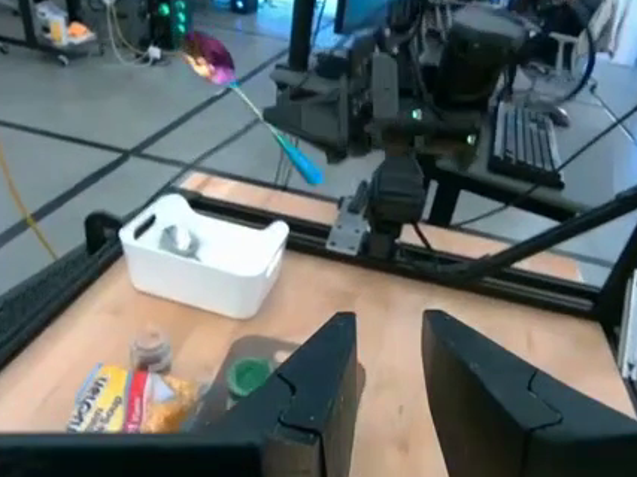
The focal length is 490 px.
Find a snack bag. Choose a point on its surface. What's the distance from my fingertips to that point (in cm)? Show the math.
Where the fingertips would meet: pixel (385, 326), depth ≈ 11.0 cm
Snack bag: pixel (130, 401), depth ≈ 44.4 cm
Ahead = object depth − fingertip depth = 44.4 − 11.0 = 33.4 cm
Right of the fingertips ≈ -20.4 cm
Down from the fingertips ≈ 12.8 cm
Distance = √(ahead² + right² + down²) = √(33.4² + (-20.4)² + 12.8²) = 41.2 cm
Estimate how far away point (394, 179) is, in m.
0.714
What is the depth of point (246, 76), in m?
4.147
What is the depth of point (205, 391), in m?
0.467
